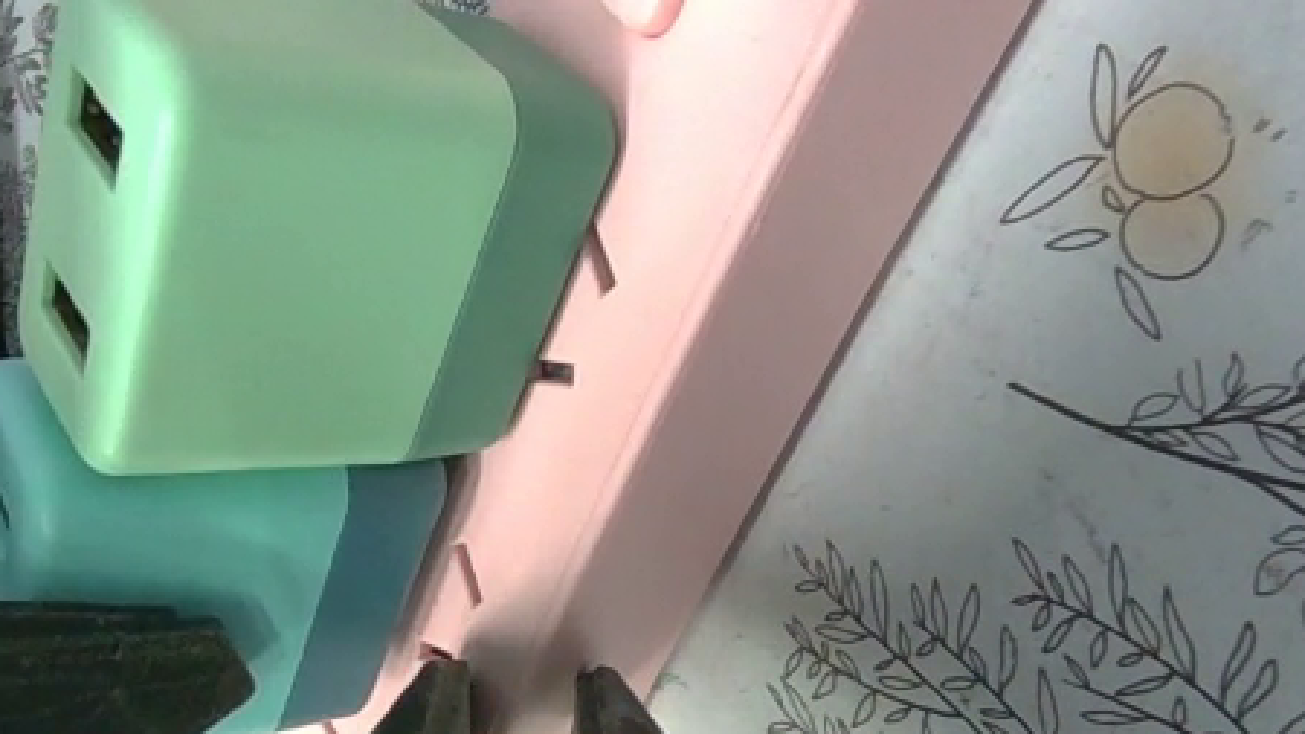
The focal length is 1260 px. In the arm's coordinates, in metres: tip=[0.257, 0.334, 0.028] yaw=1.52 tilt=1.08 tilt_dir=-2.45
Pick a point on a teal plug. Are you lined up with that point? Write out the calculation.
Teal plug: at (218, 558)
Spot straight below the gripper: (524, 696)
Error right in the image ~ -0.003 m
Error up in the image ~ 0.021 m
Image right, in the arm's axes = (cos(yaw), sin(yaw)) = (cos(1.52), sin(1.52)) = (0.051, 0.999)
Image up, in the arm's axes = (-sin(yaw), cos(yaw)) = (-0.999, 0.051)
Move = error right * image right + error up * image up = -0.003 * (0.051, 0.999) + 0.021 * (-0.999, 0.051) = (-0.021, -0.002) m
Goal = tip + move = (0.257, 0.334) + (-0.021, -0.002) = (0.236, 0.332) m
Length of the move = sqrt((-0.021)**2 + (-0.002)**2) = 0.021 m
Lined up (within 0.02 m)? 0.021 >= 0.02, so no
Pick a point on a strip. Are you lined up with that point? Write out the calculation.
Strip: at (769, 210)
Spot straight below the gripper: (524, 696)
Error right in the image ~ 0.038 m
Error up in the image ~ 0.053 m
Image right, in the arm's axes = (cos(yaw), sin(yaw)) = (cos(1.52), sin(1.52)) = (0.051, 0.999)
Image up, in the arm's axes = (-sin(yaw), cos(yaw)) = (-0.999, 0.051)
Move = error right * image right + error up * image up = 0.038 * (0.051, 0.999) + 0.053 * (-0.999, 0.051) = (-0.051, 0.041) m
Goal = tip + move = (0.257, 0.334) + (-0.051, 0.041) = (0.206, 0.375) m
Length of the move = sqrt((-0.051)**2 + 0.041**2) = 0.065 m
Lined up (within 0.02 m)? 0.065 >= 0.02, so no
